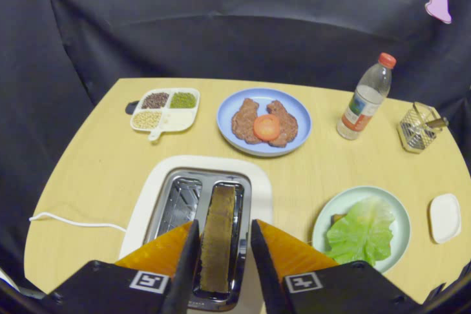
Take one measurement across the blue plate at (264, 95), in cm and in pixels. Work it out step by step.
Physical size ≈ 21.0 cm
Opposite edges: (217, 122), (311, 122)
Apparent size = 311 − 217 = 94 px
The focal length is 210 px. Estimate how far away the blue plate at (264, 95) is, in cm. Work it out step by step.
Distance = focal length × physical size ÷ apparent size = 210 × 21.0 ÷ 94 = 46.9 cm
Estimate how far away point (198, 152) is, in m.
0.413
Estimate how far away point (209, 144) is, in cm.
42.9
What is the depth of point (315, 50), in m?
0.590
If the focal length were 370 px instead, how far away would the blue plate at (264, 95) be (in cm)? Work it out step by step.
Distance = focal length × physical size ÷ apparent size = 370 × 21.0 ÷ 94 = 82.7 cm
